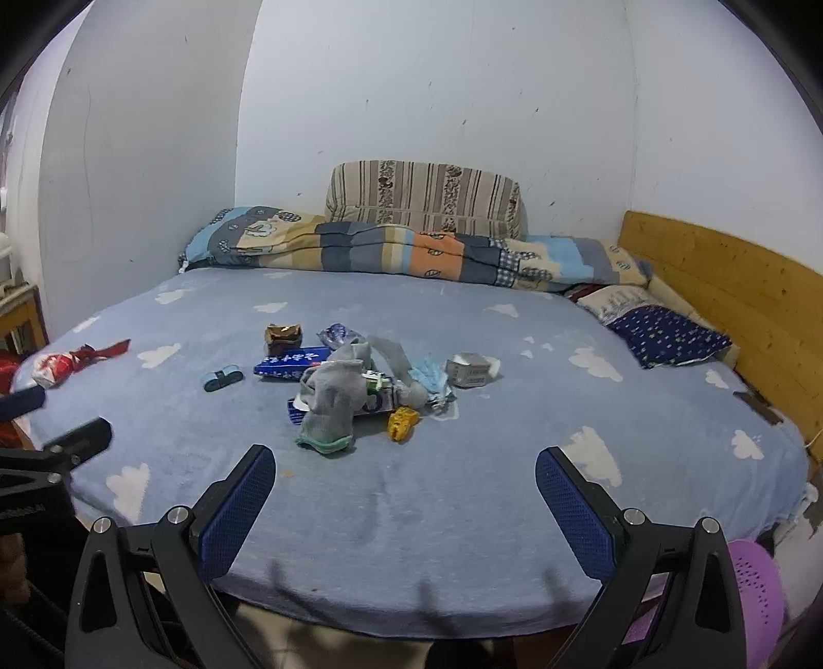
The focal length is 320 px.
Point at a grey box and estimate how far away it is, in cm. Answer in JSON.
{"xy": [467, 369], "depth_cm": 43.8}
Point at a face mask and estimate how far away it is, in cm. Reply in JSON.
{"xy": [431, 379], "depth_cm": 43.3}
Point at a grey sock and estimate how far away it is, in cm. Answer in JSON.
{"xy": [328, 401], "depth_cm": 29.9}
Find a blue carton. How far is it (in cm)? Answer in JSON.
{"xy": [292, 362], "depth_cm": 42.6}
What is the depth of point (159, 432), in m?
0.298
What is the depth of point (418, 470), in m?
0.315
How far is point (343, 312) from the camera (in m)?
0.690
